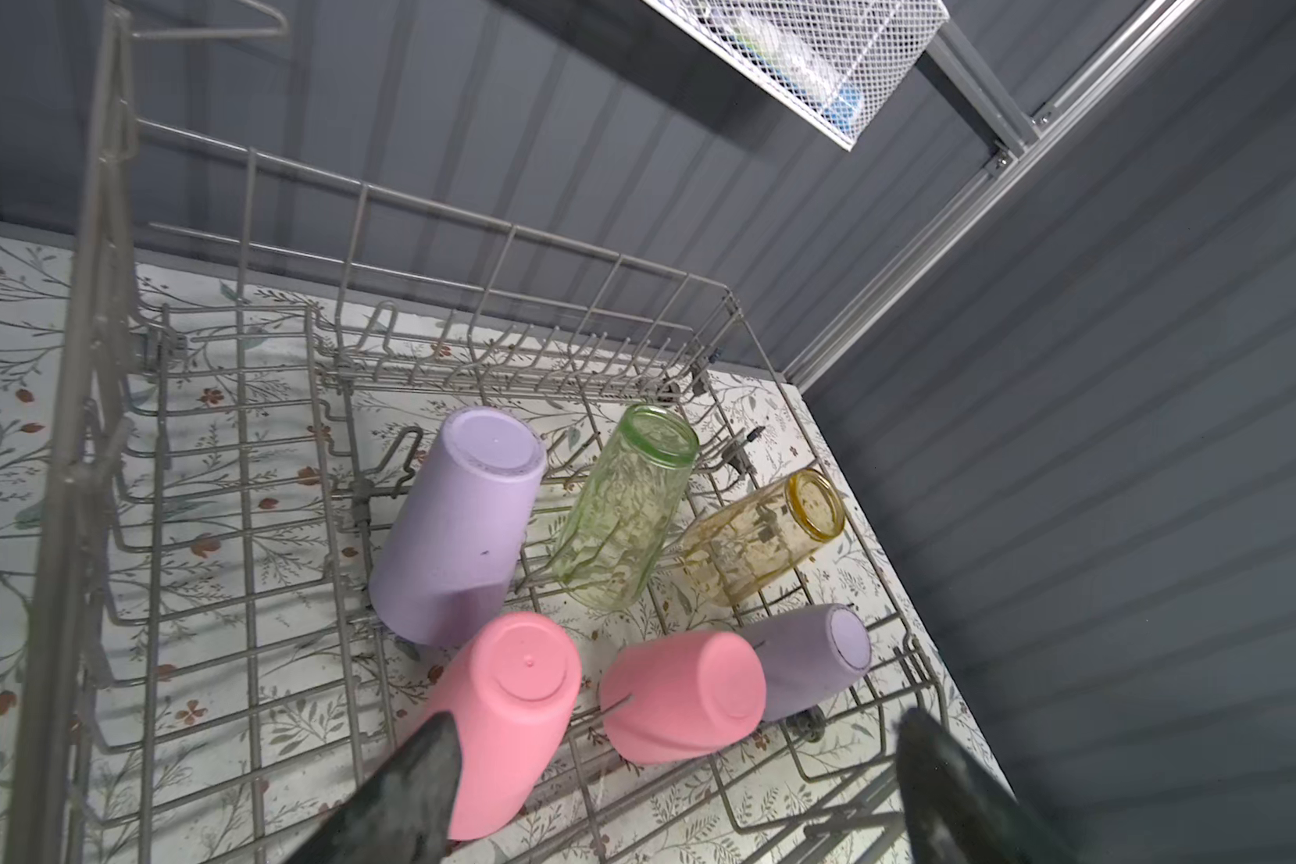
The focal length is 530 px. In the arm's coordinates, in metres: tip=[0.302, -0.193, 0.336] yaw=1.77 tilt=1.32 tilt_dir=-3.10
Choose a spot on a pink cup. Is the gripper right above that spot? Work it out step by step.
Pink cup: pixel (512, 726)
Where the gripper would land: below the image
Gap right in the image ≈ 0.020 m
Gap up in the image ≈ 0.057 m
Image right, in the arm's axes = (cos(yaw), sin(yaw)) = (cos(1.77), sin(1.77)) = (-0.198, 0.980)
Image up, in the arm's axes = (-sin(yaw), cos(yaw)) = (-0.980, -0.198)
Move = gap right × image right + gap up × image up = 0.020 × (-0.198, 0.980) + 0.057 × (-0.980, -0.198) = (-0.060, 0.008) m
Target = tip + move = (0.302, -0.193) + (-0.060, 0.008) = (0.242, -0.185) m
Distance to move = √((-0.060)² + 0.008²) = 0.061 m
Lined up (within 0.02 m)? 0.061 ≥ 0.02, so no
